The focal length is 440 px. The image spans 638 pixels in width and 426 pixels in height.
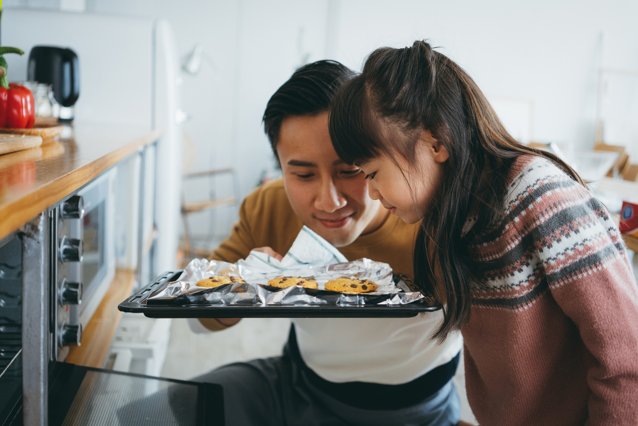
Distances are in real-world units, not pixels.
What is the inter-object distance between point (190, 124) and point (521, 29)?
9.89 ft

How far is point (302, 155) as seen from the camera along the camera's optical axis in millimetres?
896

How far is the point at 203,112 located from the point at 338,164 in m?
3.15

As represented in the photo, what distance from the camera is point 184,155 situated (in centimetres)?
347

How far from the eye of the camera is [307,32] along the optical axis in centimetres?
379

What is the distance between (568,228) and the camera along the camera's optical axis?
0.62m

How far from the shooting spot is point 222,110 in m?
3.77

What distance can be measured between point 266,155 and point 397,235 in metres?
2.97

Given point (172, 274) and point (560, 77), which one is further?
point (560, 77)

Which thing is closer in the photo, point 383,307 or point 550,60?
point 383,307

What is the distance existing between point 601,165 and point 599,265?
1.12 metres

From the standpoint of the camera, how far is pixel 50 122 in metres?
1.28

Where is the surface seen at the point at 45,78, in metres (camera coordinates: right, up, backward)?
(-0.90, 0.44, -1.45)

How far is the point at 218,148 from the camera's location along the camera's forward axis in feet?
12.6

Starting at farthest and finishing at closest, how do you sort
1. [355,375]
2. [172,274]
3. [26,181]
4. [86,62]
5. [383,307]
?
[86,62] → [355,375] → [172,274] → [383,307] → [26,181]

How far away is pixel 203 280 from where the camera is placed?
0.76 metres

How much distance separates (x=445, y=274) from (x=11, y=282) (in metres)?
0.67

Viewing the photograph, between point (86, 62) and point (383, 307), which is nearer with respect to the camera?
point (383, 307)

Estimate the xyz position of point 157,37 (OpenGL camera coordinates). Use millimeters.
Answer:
(-638, 693, -1750)

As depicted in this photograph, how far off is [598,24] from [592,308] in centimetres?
441

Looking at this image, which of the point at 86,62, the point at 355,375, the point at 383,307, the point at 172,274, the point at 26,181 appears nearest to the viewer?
the point at 26,181

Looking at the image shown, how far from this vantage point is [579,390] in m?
0.70

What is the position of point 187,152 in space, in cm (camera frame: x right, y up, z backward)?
(-103, 47, -347)
